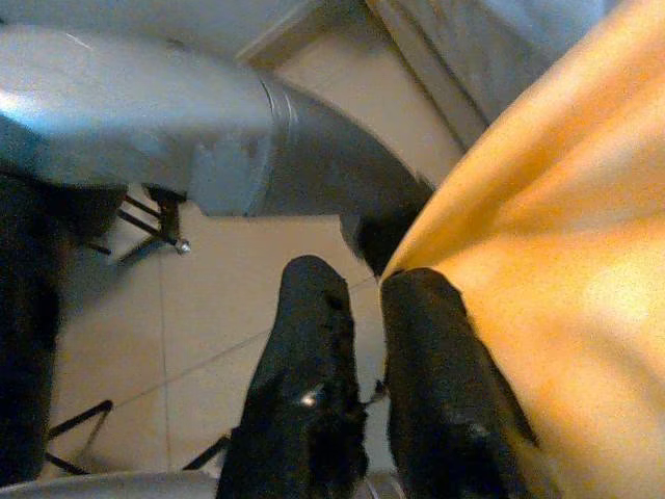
The depth of pixel (87, 167) is 20 cm.
The depth of pixel (266, 119) is 24 cm.
The z-distance from the camera to pixel (634, 271) is 7 cm.
Weighing pixel (487, 377) against pixel (233, 133) for camera distance, the nearer is pixel (487, 377).
Measured from the camera, pixel (169, 145) is 21 cm away.
The scene depth at pixel (516, 236) is 9 cm.
The estimated distance from pixel (266, 119) to pixel (87, 167) is 9 cm.
